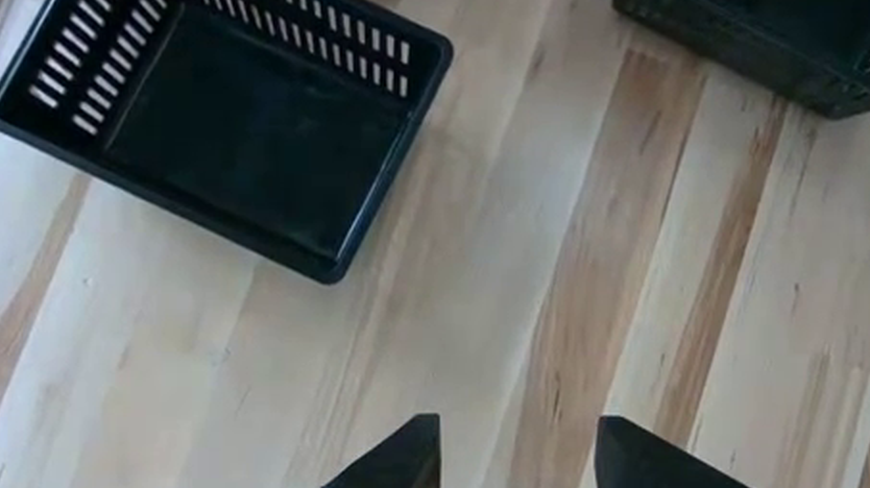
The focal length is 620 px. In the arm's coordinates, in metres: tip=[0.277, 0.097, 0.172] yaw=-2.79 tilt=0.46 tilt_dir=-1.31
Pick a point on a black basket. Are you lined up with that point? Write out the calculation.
Black basket: pixel (231, 98)
Spot straight below the gripper: (478, 422)
Gap right in the picture ≈ -0.121 m
Gap up in the picture ≈ 0.157 m
Picture right, in the arm's axes = (cos(yaw), sin(yaw)) = (cos(-2.79), sin(-2.79)) = (-0.939, -0.344)
Picture up, in the arm's axes = (-sin(yaw), cos(yaw)) = (0.344, -0.939)
Move = gap right · picture right + gap up · picture up = -0.121 · (-0.939, -0.344) + 0.157 · (0.344, -0.939) = (0.168, -0.106) m
Target = tip + move = (0.277, 0.097) + (0.168, -0.106) = (0.445, -0.009) m
Length of the move = √(0.168² + (-0.106)²) = 0.199 m
Lined up (within 0.02 m)? 0.199 ≥ 0.02, so no
